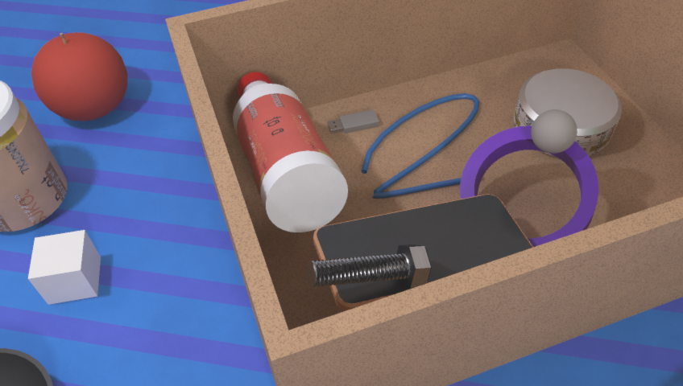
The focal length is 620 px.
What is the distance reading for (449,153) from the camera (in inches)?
21.09

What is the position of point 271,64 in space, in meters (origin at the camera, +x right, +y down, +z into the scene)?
(-0.060, -0.110, 0.527)

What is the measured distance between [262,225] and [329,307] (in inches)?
3.64

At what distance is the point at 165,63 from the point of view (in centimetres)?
63.2

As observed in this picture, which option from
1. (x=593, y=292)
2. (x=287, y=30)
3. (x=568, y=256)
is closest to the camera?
(x=568, y=256)

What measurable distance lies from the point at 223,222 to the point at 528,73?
328 mm

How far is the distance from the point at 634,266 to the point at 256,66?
12.93 inches

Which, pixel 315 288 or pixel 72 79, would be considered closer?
pixel 315 288

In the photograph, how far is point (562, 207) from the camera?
0.49m

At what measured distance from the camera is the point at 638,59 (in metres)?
0.55

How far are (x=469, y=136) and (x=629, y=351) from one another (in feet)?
0.72

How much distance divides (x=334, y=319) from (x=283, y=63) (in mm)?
288

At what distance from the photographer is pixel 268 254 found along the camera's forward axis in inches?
18.62

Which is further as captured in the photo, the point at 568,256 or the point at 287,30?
the point at 287,30

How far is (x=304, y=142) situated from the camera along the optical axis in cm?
40.9

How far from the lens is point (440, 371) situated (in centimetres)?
38.3

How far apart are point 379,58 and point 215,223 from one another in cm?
21.2

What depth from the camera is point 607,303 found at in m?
0.40

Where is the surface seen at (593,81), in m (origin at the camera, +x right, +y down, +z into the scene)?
(0.220, -0.097, 0.538)

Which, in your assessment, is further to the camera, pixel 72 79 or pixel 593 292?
pixel 72 79

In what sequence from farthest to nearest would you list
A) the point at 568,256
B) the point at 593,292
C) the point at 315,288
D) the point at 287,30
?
the point at 287,30 → the point at 315,288 → the point at 593,292 → the point at 568,256

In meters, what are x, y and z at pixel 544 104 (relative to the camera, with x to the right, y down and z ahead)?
(0.171, -0.075, 0.521)

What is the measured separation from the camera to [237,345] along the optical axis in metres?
0.43
